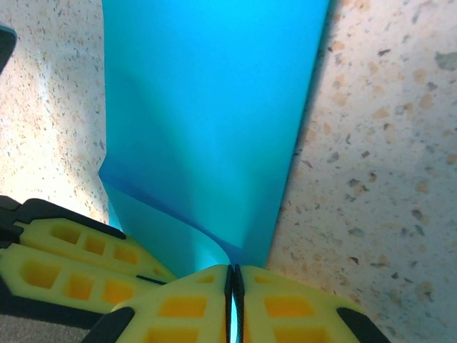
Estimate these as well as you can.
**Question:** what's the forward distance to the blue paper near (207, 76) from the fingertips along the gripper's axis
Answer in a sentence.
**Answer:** Looking down the gripper's axis, the fingertips are behind the blue paper near (207, 76) by 2.5 cm.

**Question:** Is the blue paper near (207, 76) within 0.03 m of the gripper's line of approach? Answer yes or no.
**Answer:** no

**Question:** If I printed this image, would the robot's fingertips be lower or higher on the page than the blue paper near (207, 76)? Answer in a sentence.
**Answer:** The robot's fingertips are lower in the image.

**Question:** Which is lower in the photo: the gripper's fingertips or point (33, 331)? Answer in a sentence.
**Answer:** Point (33, 331) is lower in the photo.

